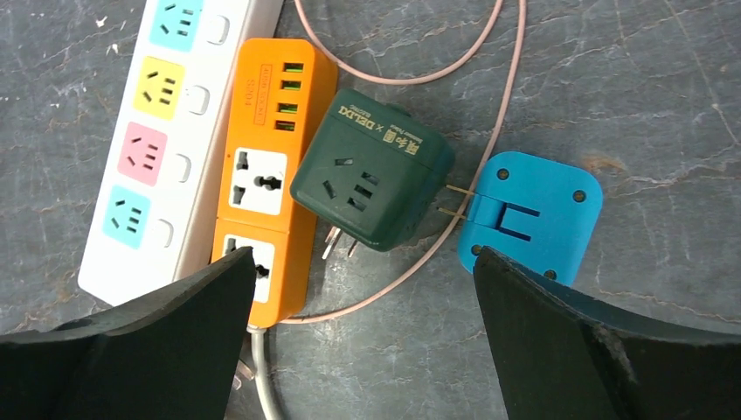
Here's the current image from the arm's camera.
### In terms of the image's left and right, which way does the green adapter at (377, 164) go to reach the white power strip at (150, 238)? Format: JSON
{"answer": "left"}

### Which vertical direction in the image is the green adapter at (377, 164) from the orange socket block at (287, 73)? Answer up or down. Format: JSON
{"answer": "down"}

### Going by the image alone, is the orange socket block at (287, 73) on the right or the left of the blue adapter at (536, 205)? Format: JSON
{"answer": "left"}

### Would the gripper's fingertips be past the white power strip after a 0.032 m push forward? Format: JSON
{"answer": false}

